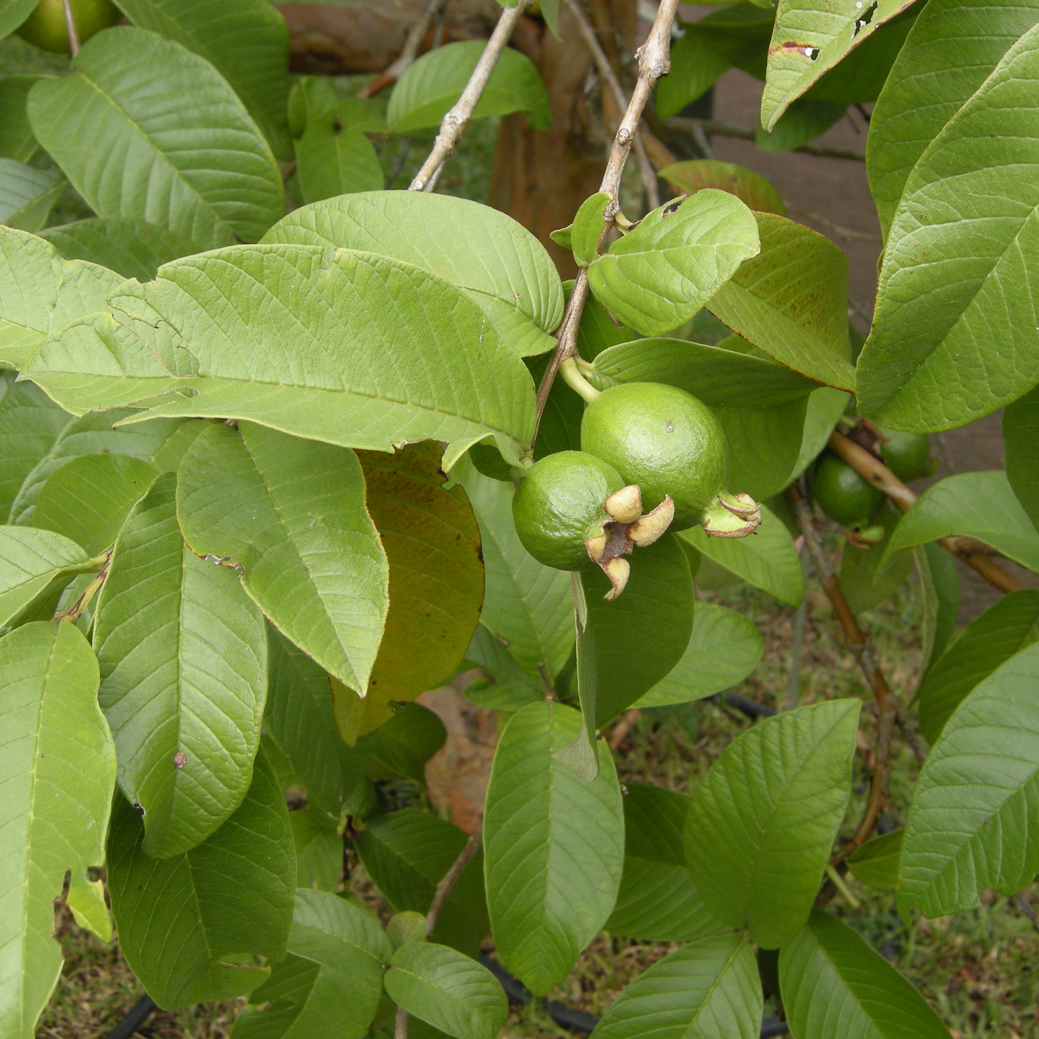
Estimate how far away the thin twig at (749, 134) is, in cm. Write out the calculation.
Opposite edges: (664, 120), (864, 156)
Real size ≈ 17.4 cm
Size in pixels = √((864 - 664)² + (156 - 120)²) = 203 px
Focal length ≈ 1400 px
Distance from the camera = focal length · real size / size in pixels = 1400 · 17.4 / 203 = 120.0 cm
